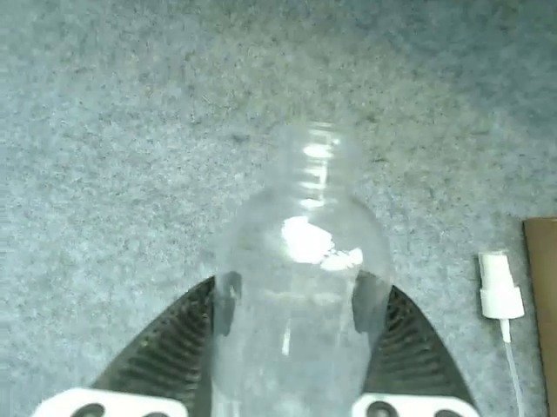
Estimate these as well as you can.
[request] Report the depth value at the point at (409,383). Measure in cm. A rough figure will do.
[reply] around 8 centimetres
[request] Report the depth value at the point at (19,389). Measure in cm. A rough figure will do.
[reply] around 27 centimetres
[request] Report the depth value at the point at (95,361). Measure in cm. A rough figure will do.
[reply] around 27 centimetres
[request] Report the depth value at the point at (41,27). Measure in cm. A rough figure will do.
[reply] around 27 centimetres
